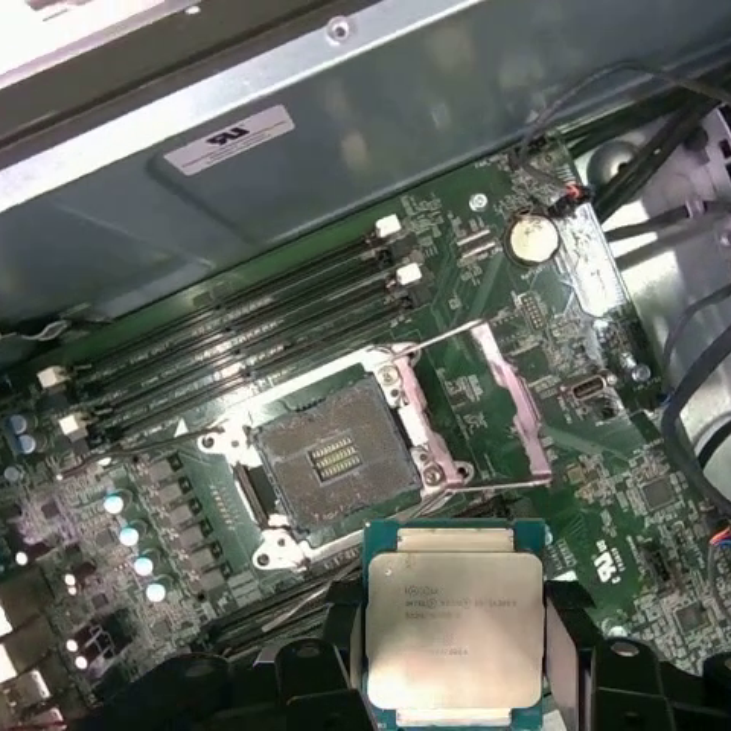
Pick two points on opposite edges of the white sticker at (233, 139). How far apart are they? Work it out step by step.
True span: about 3.0 cm
Edges: (175, 166), (288, 114)
Apparent span = sqrt((288 - 175)^2 + (166 - 114)^2) = 124 px
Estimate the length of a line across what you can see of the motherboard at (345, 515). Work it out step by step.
True span: about 28.7 cm
Edges: (54, 637), (659, 385)
Apparent span = sqrt((659 - 54)^2 + (637 - 385)^2) = 655 px
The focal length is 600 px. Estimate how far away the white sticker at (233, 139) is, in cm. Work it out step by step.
Depth = focal length * true span / apparent span = 600 * 3.0 / 124 = 14.5 cm
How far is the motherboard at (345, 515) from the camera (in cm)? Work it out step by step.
Depth = focal length * true span / apparent span = 600 * 28.7 / 655 = 26.3 cm
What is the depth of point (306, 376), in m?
0.258
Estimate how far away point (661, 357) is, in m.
0.275
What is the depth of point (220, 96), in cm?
10.7
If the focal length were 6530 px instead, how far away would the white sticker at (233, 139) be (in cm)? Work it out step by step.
Depth = focal length * true span / apparent span = 6530 * 3.0 / 124 = 158.0 cm
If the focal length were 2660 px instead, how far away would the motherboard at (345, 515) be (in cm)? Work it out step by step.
Depth = focal length * true span / apparent span = 2660 * 28.7 / 655 = 116.6 cm
